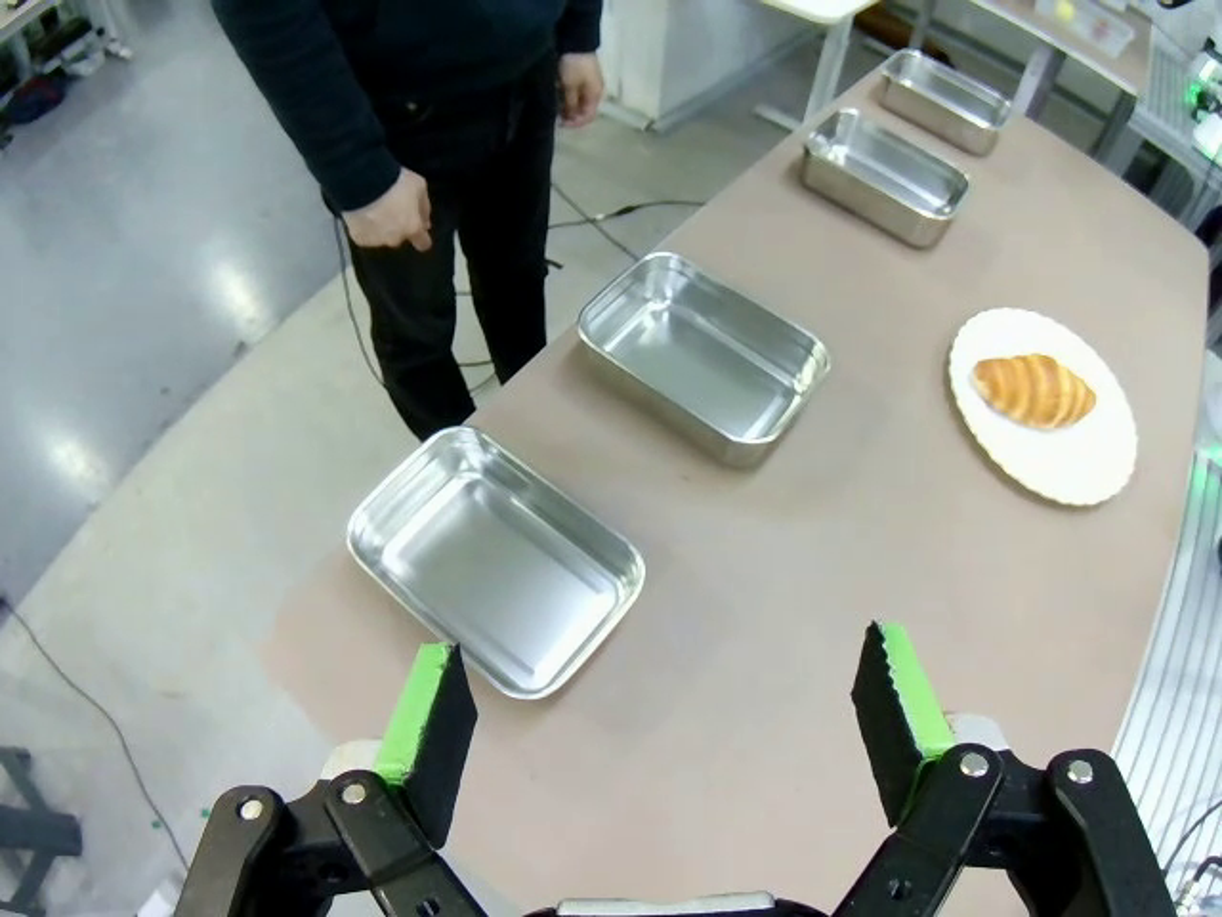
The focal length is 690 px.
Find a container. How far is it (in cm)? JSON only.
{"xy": [485, 553], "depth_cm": 50.4}
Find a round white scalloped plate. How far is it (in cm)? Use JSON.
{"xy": [1075, 467], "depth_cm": 54.4}
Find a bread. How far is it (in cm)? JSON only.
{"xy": [1033, 390], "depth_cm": 55.3}
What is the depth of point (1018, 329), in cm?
61.7
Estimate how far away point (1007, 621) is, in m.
0.485
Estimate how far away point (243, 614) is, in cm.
137.5
